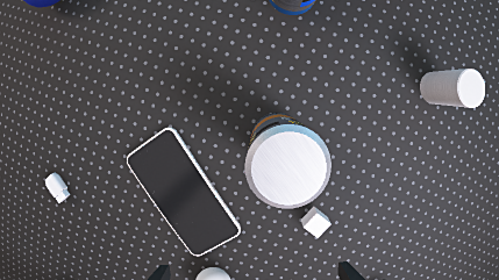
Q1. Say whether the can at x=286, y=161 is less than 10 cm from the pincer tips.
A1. Yes.

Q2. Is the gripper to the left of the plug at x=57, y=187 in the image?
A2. No.

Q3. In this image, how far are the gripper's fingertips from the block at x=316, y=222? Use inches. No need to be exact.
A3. 8 in.

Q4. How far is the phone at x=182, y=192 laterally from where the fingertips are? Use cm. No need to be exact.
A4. Left 7 cm.

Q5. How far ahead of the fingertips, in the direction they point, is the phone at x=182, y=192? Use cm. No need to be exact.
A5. 20 cm.

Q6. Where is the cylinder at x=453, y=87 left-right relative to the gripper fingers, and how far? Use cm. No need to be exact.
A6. Right 18 cm.

